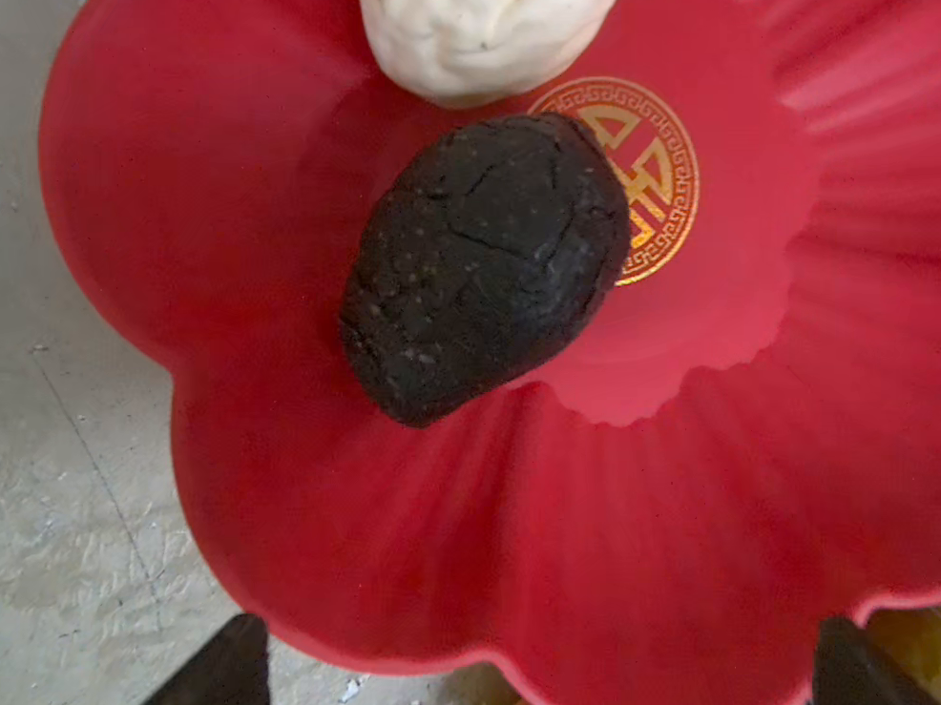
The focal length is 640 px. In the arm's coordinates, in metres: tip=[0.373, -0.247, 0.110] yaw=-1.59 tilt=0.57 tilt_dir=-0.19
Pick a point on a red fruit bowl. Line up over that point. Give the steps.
Red fruit bowl: at (853, 83)
Spot straight below the gripper: (509, 554)
Offset right in the picture: about 0.102 m
Offset up in the picture: about 0.116 m
Picture right, in the arm's axes = (cos(yaw), sin(yaw)) = (cos(-1.59), sin(-1.59)) = (-0.019, -1.000)
Picture up, in the arm's axes = (-sin(yaw), cos(yaw)) = (1.000, -0.019)
Move = offset right * picture right + offset up * picture up = 0.102 * (-0.019, -1.000) + 0.116 * (1.000, -0.019) = (0.114, -0.104) m
New position = tip + move = (0.373, -0.247) + (0.114, -0.104) = (0.487, -0.351) m
Length of the move = sqrt(0.114^2 + (-0.104)^2) = 0.154 m
Lined up to begin with (within 0.02 m)? 0.154 >= 0.02, so no
